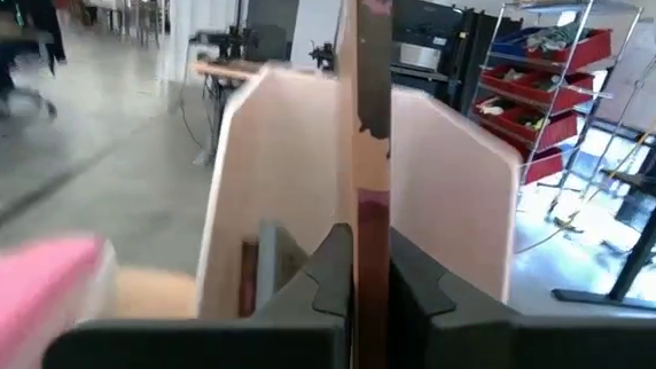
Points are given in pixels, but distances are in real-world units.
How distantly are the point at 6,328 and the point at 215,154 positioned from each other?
118.70 inches

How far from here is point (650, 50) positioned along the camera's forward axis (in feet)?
9.450

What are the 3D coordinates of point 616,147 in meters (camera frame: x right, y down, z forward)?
(2.487, -0.322, 3.144)

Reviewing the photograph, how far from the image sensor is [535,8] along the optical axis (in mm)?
3373

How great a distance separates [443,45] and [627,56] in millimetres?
1613

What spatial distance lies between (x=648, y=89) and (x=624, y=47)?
425mm

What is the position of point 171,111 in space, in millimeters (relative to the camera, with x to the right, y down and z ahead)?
(-1614, -753, 3834)

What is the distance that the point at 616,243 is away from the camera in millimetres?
3010

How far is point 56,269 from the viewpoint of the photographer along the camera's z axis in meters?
0.177

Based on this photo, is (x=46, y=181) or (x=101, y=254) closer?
(x=101, y=254)

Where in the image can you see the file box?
(447, 188)

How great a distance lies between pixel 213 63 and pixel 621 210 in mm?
3582

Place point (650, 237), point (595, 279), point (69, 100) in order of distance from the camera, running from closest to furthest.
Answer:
1. point (650, 237)
2. point (595, 279)
3. point (69, 100)

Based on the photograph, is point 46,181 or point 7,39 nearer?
point 46,181

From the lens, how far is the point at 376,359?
0.077 meters

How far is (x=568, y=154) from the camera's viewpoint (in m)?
3.417

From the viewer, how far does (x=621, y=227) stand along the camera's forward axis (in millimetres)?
3171

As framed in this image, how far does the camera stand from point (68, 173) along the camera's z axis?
91.58 inches
